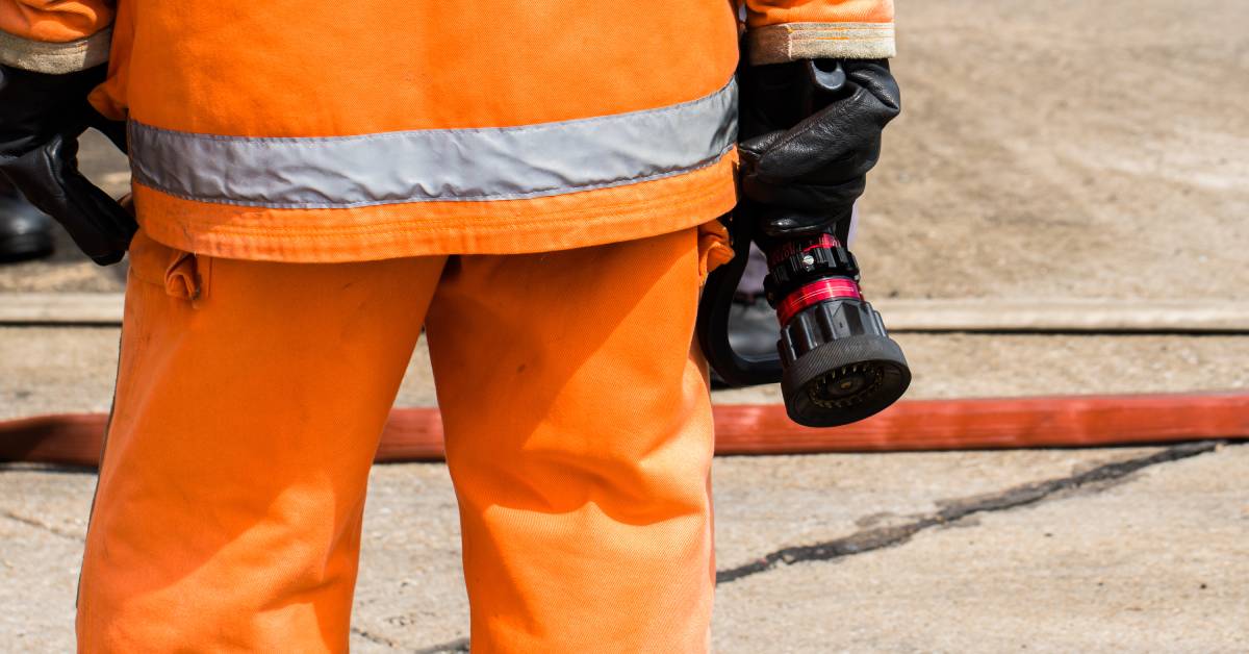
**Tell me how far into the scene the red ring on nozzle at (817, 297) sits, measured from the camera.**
Around 183.3 centimetres.

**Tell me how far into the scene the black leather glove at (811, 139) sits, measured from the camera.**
Around 176.9 centimetres.

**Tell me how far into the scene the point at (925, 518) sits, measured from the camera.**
Around 274.9 centimetres.

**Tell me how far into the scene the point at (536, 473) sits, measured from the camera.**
Around 176.4 centimetres.

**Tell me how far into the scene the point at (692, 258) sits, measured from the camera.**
Around 176.8 centimetres.

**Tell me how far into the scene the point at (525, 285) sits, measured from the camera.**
Around 173.4 centimetres.

